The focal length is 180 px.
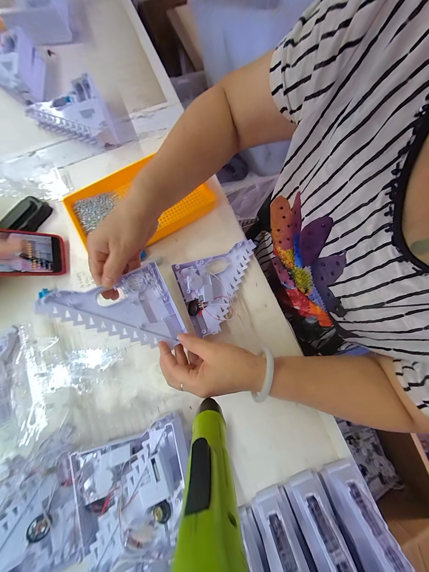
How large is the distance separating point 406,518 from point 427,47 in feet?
3.310

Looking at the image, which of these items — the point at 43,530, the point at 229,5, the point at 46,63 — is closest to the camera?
the point at 43,530

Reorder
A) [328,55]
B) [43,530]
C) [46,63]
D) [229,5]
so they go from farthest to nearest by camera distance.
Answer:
[229,5] → [46,63] → [43,530] → [328,55]

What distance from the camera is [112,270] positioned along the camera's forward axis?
243mm

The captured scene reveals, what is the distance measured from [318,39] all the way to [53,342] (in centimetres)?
49.6

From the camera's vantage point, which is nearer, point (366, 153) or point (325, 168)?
point (366, 153)

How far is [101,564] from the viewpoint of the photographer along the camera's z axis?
0.761 feet

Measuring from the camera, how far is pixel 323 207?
0.761ft

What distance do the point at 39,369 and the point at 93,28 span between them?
800 millimetres

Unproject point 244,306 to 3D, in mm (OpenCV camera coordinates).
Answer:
(56, 38, 339)

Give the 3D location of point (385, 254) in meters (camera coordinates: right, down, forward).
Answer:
(0.176, -0.033, 0.190)

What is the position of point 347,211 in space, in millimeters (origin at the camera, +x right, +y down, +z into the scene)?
(150, -84, 207)

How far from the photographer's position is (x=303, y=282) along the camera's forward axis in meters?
0.326

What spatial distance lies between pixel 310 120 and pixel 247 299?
0.824 feet

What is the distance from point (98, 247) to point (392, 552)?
50.8cm

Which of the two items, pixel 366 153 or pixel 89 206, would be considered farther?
pixel 89 206

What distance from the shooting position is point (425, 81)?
136 millimetres

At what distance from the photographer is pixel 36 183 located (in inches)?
14.84

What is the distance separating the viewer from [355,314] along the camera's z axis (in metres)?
0.230

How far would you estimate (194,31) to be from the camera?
0.736m

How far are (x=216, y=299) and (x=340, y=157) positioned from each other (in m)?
0.244

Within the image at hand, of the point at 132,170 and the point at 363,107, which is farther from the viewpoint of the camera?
the point at 132,170

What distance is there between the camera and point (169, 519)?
0.231 metres
